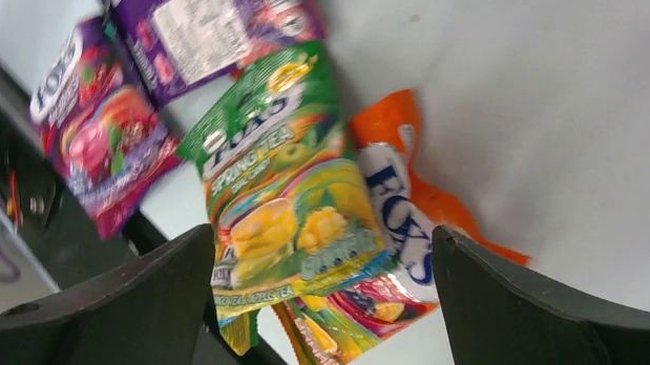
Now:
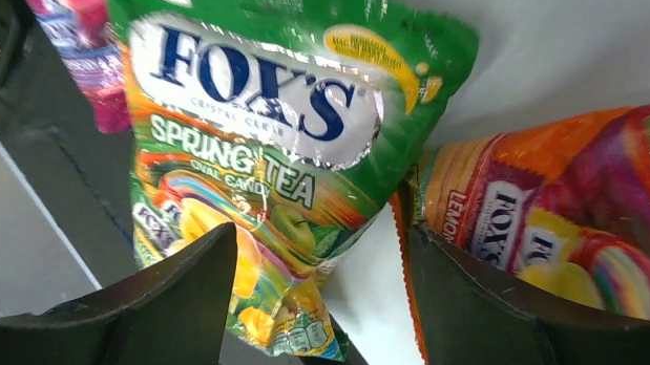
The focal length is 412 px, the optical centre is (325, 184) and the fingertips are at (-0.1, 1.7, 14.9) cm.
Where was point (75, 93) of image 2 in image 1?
[86, 220]
